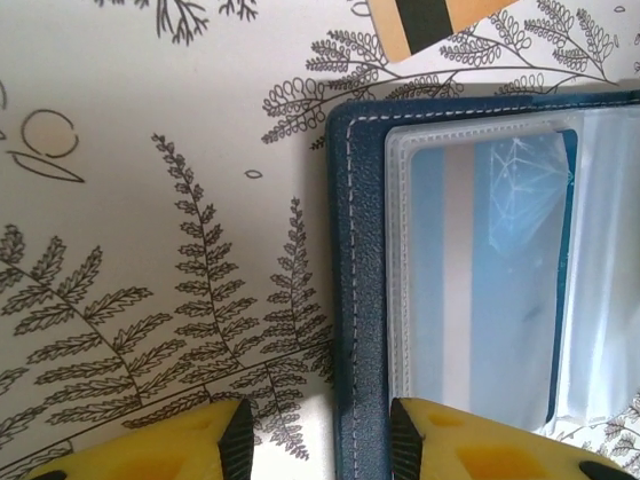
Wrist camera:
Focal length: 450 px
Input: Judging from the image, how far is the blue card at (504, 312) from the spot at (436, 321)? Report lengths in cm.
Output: Best guess: 2.4 cm.
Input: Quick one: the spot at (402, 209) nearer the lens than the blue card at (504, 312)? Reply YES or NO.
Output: YES
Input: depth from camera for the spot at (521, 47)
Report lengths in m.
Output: Around 0.111 m.
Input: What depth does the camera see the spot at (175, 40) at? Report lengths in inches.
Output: Its depth is about 2.9 in.
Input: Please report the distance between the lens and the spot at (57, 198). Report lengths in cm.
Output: Roughly 7.0 cm from the viewpoint.
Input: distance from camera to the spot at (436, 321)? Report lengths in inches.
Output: 4.1 in.
